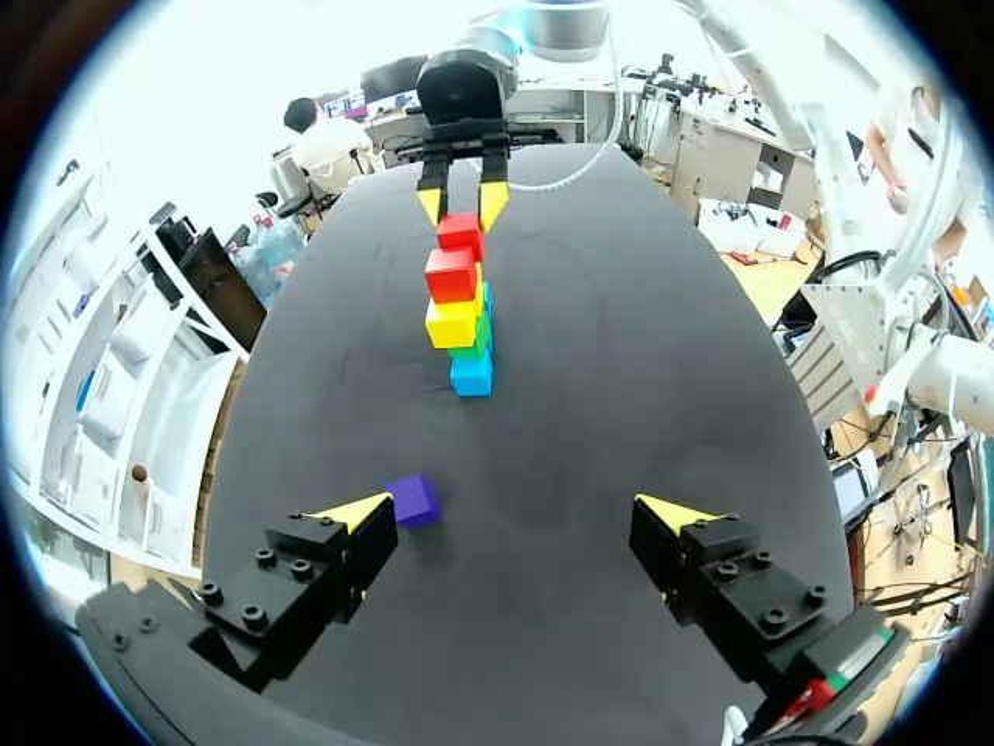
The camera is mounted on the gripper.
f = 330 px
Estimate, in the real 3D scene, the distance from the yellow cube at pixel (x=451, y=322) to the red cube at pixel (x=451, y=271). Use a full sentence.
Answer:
From the yellow cube at pixel (x=451, y=322) to the red cube at pixel (x=451, y=271) it is 36 millimeters.
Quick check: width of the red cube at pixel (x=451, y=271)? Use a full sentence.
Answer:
For the red cube at pixel (x=451, y=271), the width is 34 millimeters.
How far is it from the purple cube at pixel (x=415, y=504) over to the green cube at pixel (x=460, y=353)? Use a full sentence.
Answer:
The distance of the purple cube at pixel (x=415, y=504) from the green cube at pixel (x=460, y=353) is about 124 millimeters.
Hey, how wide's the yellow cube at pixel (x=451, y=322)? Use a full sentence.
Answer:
The physical width of the yellow cube at pixel (x=451, y=322) comes out to 36 millimeters.
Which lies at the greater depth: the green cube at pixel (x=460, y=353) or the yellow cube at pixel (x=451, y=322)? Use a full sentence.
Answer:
Between the green cube at pixel (x=460, y=353) and the yellow cube at pixel (x=451, y=322), the more distant from the lens is the green cube.
